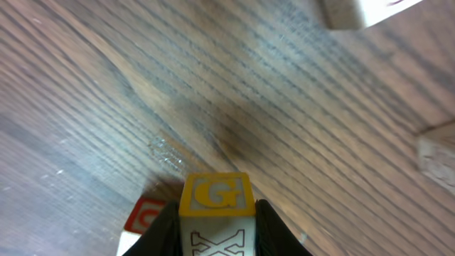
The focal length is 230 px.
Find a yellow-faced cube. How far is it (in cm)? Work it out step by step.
Location: (217, 210)
Edge pixels: (179, 214), (254, 214)
Size in pixels = 254 - 179 = 75 px
Physical size ≈ 2.7 cm
Distance from the camera = focal length * physical size / size in pixels = 230 * 2.7 / 75 = 8.3 cm
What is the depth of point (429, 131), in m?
0.139
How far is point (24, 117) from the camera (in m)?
0.131
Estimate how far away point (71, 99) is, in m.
0.128
